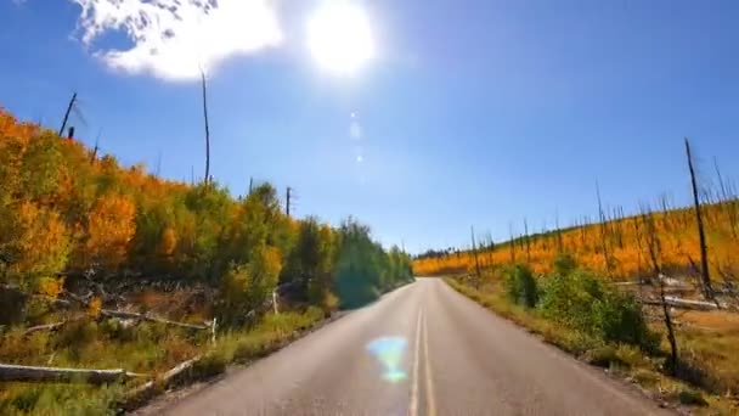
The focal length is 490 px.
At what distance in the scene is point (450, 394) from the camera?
948cm

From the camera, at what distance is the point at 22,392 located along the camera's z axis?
9.23 m

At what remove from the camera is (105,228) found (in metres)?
22.9

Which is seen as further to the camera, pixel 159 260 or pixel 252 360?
pixel 159 260

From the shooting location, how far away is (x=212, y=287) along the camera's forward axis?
26609 mm

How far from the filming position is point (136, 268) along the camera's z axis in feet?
90.0

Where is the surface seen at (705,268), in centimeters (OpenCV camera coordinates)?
(2561, 459, 3719)

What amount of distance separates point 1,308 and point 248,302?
9.62 metres

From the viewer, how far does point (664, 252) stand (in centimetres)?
6091

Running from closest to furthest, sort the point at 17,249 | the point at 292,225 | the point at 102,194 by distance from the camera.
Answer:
the point at 17,249, the point at 102,194, the point at 292,225

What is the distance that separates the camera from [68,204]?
2305cm

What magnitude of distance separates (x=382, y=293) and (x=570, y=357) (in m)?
45.9

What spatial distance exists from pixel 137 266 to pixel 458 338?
18.9 metres

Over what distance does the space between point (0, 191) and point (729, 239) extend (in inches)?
1092

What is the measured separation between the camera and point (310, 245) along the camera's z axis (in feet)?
134

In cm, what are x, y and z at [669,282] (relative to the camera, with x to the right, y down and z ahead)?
(2677, 668, 4359)

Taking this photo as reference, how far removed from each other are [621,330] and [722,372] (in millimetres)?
2841

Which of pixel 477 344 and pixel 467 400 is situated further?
pixel 477 344

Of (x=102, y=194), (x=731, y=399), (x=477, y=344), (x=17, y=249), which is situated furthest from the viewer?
(x=102, y=194)

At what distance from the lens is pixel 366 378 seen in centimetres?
1116

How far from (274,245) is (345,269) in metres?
16.2

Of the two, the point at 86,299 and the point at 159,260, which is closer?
the point at 86,299

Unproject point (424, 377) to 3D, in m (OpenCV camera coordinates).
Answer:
(1.27, 3.88, 11.18)
